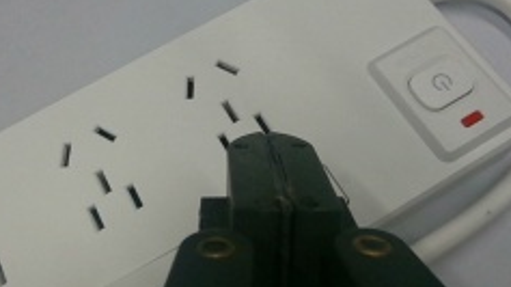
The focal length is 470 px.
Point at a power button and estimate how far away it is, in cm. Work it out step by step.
Location: (440, 85)
Edge pixels: (429, 67), (453, 103)
Span in pixels = sqrt((453 - 429)^2 + (103 - 67)^2) = 43 px
Real span ≈ 1.3 cm
Distance from the camera = focal length * real span / span in pixels = 470 * 1.3 / 43 = 14.2 cm
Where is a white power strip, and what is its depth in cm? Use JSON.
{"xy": [33, 227], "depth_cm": 13.9}
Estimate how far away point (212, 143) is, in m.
0.143
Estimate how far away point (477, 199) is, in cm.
14.6
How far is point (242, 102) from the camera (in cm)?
14.7
